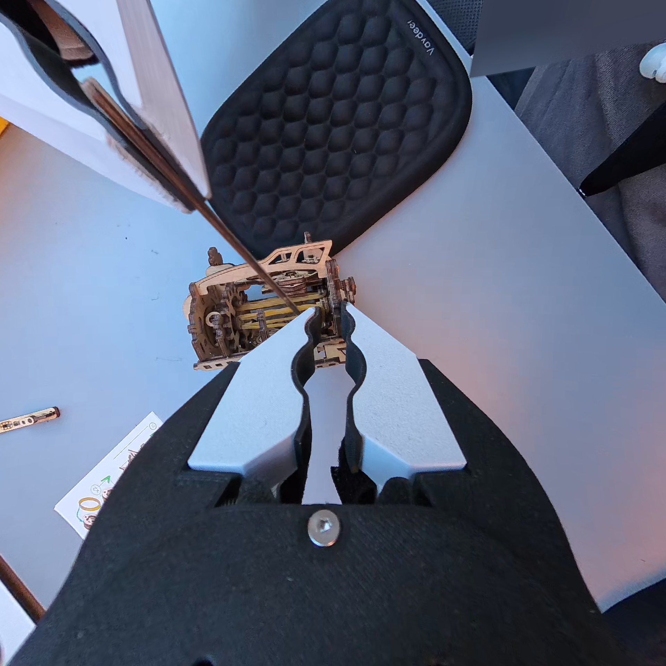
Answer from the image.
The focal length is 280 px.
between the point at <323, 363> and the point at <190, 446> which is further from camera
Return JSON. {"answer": "point at <323, 363>"}
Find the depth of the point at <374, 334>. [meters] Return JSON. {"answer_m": 0.108}
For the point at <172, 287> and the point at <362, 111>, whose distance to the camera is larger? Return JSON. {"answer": "point at <172, 287>"}
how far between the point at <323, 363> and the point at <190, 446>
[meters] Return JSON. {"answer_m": 0.091}
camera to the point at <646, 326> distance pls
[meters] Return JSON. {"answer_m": 0.188}
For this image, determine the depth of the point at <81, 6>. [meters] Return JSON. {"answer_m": 0.068}
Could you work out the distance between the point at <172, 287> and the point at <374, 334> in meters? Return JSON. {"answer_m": 0.190}
